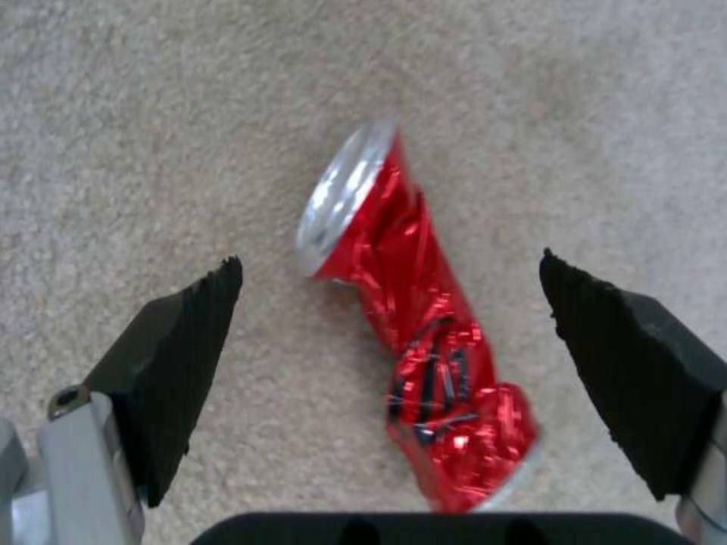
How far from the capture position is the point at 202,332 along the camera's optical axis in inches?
3.76

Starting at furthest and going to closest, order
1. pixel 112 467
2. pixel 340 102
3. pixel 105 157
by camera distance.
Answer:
pixel 340 102 > pixel 105 157 > pixel 112 467

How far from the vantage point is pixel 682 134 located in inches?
11.25

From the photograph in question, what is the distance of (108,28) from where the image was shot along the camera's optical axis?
0.507 ft

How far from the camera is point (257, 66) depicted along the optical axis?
17.2 cm

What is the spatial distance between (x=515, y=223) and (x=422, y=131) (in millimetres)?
73

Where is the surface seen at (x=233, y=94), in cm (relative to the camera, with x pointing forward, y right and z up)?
(16.8, -5.9, 6.0)

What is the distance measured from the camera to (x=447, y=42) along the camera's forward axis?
0.214 meters

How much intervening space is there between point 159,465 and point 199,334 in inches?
1.02

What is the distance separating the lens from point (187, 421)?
0.287 feet

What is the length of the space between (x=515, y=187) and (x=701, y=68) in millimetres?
209

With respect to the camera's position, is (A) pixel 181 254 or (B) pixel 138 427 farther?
(A) pixel 181 254

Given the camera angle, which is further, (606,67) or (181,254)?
(606,67)

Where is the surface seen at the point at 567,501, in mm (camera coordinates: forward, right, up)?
(232, 129, -109)

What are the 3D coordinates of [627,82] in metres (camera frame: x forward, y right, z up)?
(0.267, 0.191, 0.103)

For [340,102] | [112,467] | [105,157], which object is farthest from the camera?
[340,102]

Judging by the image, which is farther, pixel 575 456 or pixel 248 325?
pixel 575 456

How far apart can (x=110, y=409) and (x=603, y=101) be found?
306 mm

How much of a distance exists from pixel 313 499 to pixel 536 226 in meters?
0.176

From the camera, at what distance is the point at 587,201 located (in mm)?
248

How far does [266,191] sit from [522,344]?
0.163 m

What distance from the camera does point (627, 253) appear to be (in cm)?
25.9

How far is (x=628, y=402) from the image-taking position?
0.087m
